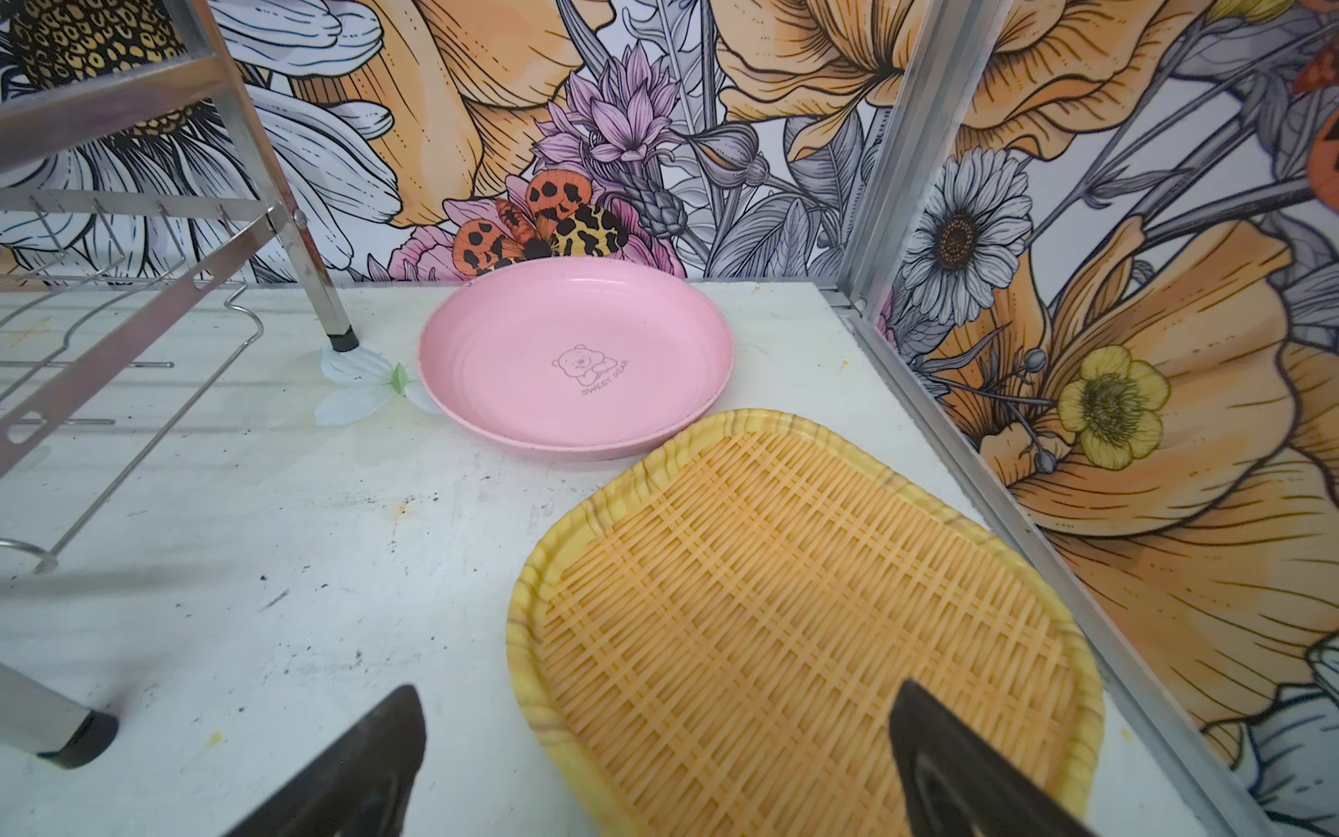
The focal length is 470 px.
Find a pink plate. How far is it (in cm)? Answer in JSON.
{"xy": [579, 356], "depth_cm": 32.5}
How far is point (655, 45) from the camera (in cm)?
33.5
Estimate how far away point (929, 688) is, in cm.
18.3
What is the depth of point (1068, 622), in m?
0.189
